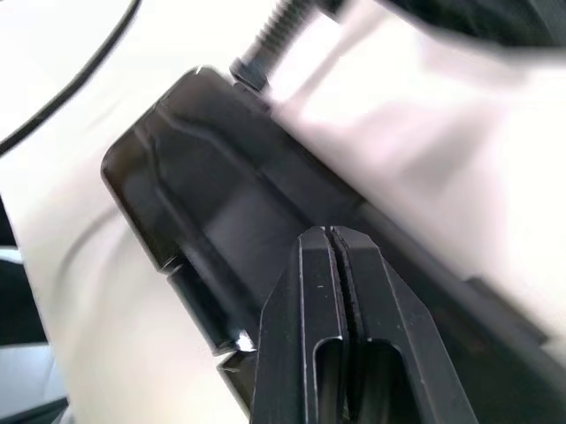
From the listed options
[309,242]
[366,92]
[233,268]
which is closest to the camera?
[309,242]

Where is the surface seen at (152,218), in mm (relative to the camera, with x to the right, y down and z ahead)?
(-48, 3, 132)

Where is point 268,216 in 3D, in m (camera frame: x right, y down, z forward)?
(-0.004, 0.002, 0.118)

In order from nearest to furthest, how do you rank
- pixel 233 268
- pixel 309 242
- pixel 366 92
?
pixel 309 242 → pixel 233 268 → pixel 366 92

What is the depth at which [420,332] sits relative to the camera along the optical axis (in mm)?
59

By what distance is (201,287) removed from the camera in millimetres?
119

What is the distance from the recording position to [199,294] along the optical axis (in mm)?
120

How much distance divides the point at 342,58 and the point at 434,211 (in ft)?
0.29

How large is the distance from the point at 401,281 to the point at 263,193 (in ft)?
0.21

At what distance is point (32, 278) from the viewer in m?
0.20

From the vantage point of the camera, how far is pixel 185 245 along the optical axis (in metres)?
0.12

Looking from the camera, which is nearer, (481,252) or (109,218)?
(481,252)

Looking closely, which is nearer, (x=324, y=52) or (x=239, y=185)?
(x=239, y=185)

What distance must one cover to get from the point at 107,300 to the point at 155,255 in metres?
0.07

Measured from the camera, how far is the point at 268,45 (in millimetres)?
148

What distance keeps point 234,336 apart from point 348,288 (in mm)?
58

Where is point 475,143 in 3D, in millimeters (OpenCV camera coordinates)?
(77, -27, 137)

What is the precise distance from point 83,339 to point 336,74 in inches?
7.16

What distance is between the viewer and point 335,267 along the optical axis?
71 mm

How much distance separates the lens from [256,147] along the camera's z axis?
124mm

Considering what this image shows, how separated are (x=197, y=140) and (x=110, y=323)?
104 millimetres

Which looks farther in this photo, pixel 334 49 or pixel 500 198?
pixel 334 49

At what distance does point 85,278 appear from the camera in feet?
0.61
